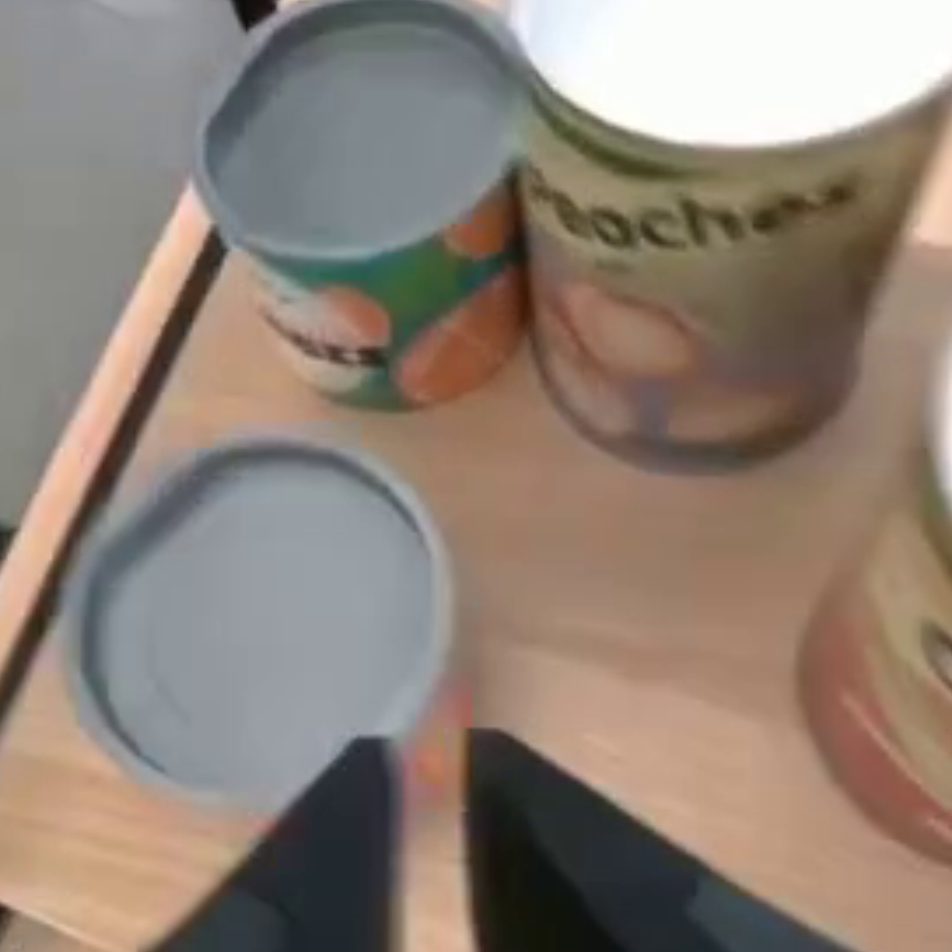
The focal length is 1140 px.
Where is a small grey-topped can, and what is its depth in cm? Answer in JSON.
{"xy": [257, 610], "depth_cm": 18.1}
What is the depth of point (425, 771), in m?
0.219
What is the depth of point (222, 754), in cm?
17.2
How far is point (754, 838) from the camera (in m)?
0.203
